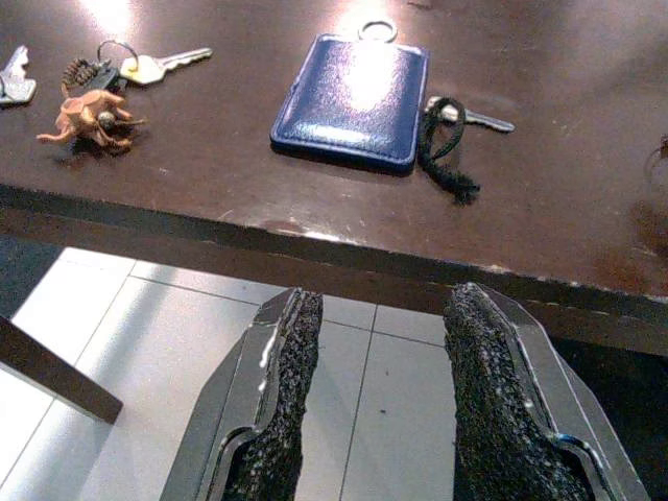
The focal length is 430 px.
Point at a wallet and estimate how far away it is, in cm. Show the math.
Location: (351, 106)
Opposite edges: (290, 88), (420, 112)
Apparent span = √((420 - 290)² + (112 - 88)²) = 132 px
Physical span ≈ 7.0 cm
Depth = focal length · physical span / apparent span = 430 · 7.0 / 132 = 22.8 cm
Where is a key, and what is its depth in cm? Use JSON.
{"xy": [151, 68], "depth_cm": 23.7}
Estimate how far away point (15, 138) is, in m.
0.208
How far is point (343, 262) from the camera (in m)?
0.193
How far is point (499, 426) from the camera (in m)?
0.071
